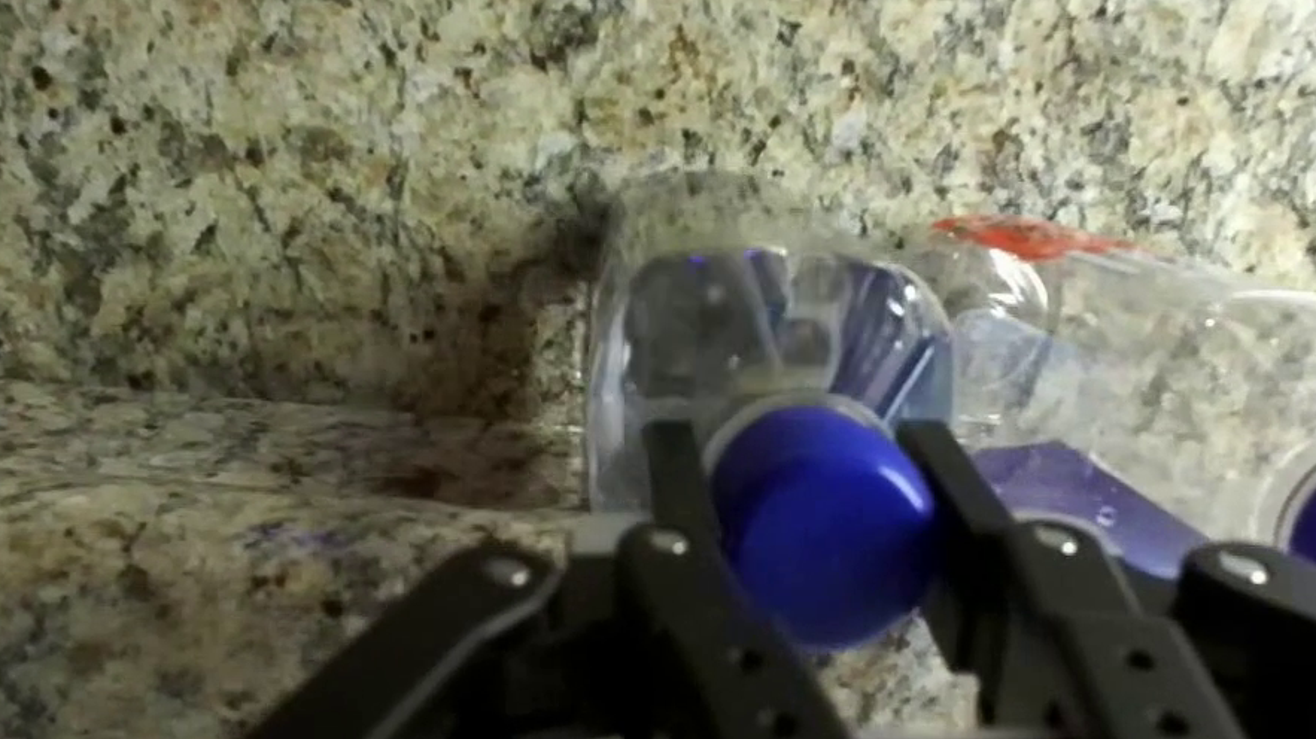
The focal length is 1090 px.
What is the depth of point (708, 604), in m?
0.110
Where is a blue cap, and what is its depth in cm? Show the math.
Location: (821, 499)
Opposite edges: (756, 418), (892, 622)
Apparent span = √((892 - 756)² + (622 - 418)²) = 245 px
True span ≈ 3.3 cm
Distance = focal length · true span / apparent span = 1090 · 3.3 / 245 = 14.7 cm
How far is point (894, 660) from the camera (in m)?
0.222
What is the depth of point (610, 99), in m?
0.297
